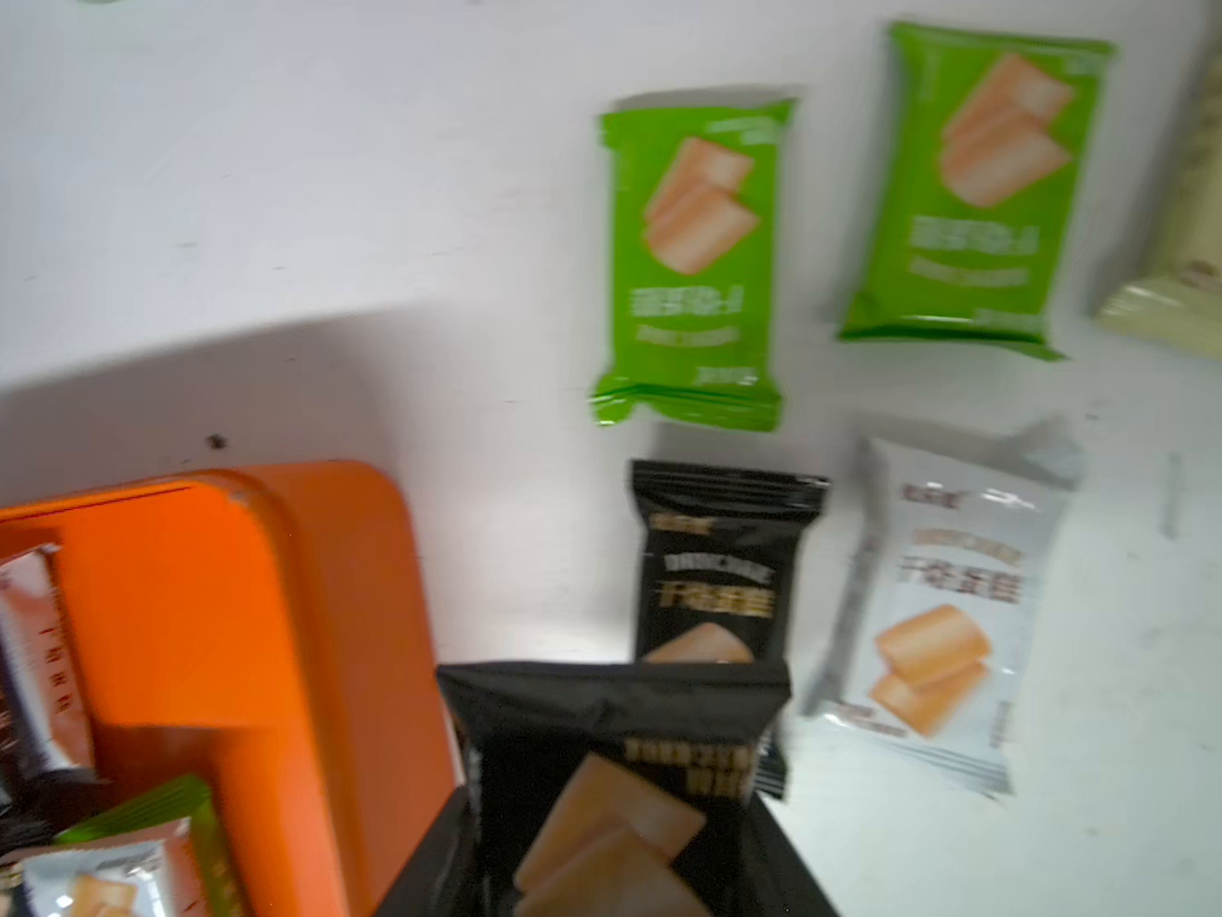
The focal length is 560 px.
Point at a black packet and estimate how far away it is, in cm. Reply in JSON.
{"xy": [537, 714], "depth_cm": 7.4}
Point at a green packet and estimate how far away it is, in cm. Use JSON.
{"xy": [1002, 95], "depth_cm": 13.6}
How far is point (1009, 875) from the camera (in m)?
0.164
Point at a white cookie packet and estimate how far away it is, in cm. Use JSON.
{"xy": [924, 669], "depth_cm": 14.8}
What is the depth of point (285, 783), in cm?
19.1
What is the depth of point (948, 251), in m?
0.140
